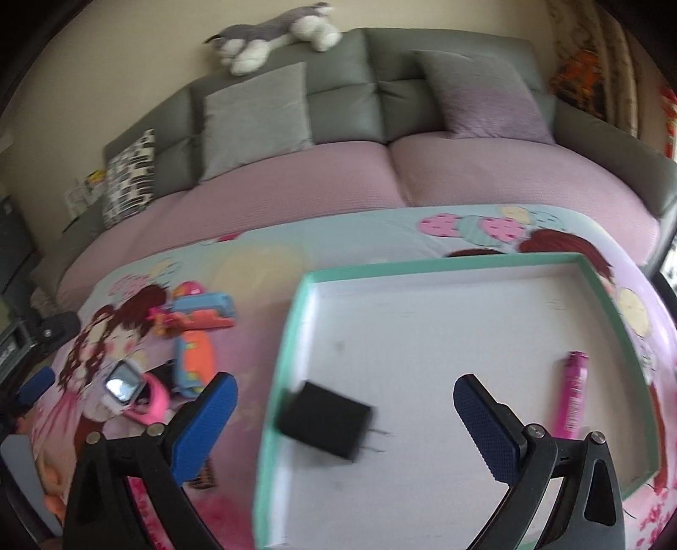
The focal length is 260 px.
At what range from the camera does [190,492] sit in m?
0.14

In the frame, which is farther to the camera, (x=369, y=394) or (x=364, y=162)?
(x=364, y=162)

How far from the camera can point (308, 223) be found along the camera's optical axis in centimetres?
37.6

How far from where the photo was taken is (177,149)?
0.84 meters

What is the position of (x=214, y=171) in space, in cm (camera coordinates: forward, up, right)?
(71.8, 42.4, -42.9)

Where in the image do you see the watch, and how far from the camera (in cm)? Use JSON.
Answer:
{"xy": [131, 394], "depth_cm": 16.1}

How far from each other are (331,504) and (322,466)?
0.096 ft

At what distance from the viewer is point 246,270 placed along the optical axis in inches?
12.57

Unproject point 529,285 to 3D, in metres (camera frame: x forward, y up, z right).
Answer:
(0.208, 0.013, 0.184)

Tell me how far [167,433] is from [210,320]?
0.682 ft

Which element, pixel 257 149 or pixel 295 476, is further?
pixel 257 149

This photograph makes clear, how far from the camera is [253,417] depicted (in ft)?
0.62

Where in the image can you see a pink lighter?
(571, 394)

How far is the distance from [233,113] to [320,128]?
1.022 feet

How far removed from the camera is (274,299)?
274mm

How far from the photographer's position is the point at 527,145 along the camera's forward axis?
0.52 meters

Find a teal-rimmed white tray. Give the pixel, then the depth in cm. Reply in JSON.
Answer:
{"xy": [444, 265], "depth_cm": 22.1}

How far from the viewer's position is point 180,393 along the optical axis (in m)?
0.21

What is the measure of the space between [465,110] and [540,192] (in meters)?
0.41

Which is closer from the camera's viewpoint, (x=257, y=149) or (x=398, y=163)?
(x=398, y=163)

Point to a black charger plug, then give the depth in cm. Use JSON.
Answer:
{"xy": [326, 417], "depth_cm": 15.0}
